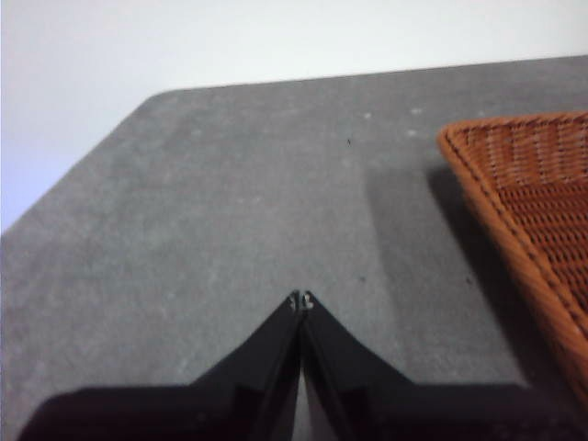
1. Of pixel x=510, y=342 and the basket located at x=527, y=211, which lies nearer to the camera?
pixel x=510, y=342
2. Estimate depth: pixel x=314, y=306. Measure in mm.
118
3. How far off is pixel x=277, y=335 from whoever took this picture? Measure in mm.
99
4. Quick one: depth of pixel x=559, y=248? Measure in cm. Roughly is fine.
30
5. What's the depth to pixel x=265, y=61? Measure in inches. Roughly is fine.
28
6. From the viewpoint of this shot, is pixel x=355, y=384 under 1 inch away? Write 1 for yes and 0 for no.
0
